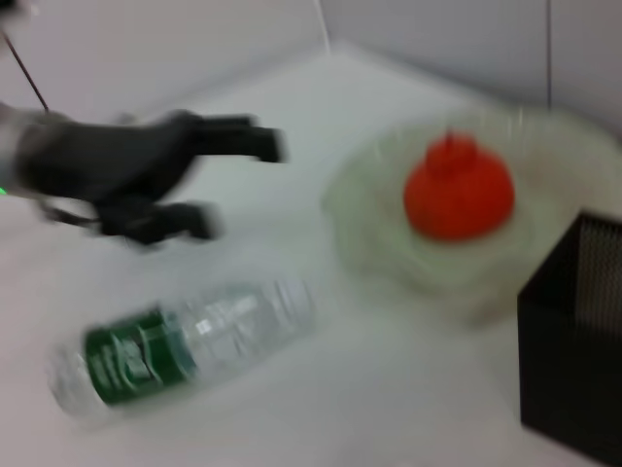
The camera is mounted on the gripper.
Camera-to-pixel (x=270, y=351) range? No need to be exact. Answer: 40 cm.
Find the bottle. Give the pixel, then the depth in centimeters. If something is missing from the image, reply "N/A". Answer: (x=186, y=344), 38 cm
